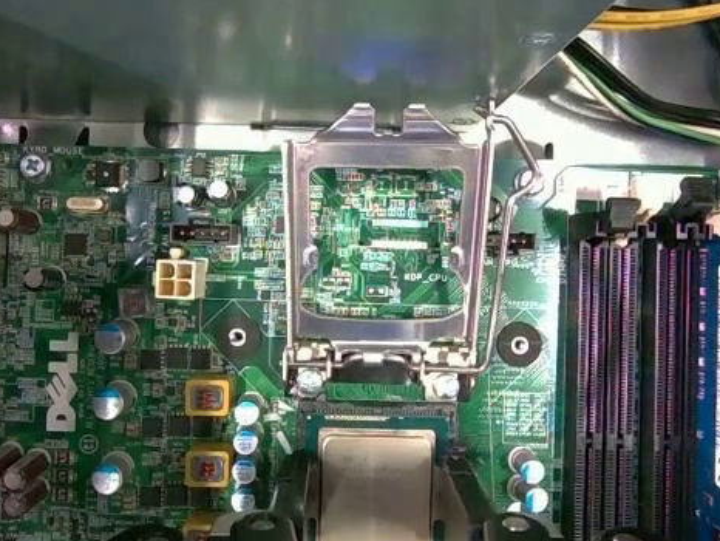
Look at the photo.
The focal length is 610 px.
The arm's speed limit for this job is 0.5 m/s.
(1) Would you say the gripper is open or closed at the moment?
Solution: Closed around the processor
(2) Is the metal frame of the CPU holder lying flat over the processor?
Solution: No, the metal frame is swung open, away from the processor.
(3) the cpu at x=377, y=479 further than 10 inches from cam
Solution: No.
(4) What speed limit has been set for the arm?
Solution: The arm's speed limit is 0.5 m/s.
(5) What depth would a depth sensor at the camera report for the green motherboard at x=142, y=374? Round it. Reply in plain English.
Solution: 6 inches, roughly.
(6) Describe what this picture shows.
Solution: A close view inside a computer shows a green Dell circuit board with a raised metal retention frame, memory slots on the right, and a processor between dark gripper fingers at the bottom.
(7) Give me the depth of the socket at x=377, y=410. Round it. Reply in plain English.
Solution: Estimated at 6 inches.
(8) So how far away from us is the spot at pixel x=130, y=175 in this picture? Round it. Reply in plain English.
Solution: About 6 inches.
